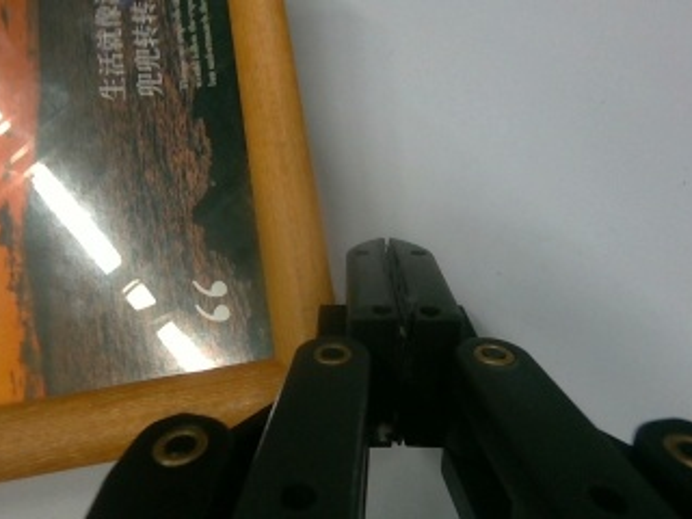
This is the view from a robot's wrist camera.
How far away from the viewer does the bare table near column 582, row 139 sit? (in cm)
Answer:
15.1 centimetres.
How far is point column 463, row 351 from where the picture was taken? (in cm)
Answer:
7.4 centimetres.
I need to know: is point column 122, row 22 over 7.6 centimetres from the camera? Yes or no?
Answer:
Yes.
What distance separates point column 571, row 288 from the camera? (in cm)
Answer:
12.7 centimetres.
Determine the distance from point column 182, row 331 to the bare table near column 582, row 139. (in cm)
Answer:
13.4 centimetres.
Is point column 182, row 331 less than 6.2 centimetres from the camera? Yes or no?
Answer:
No.
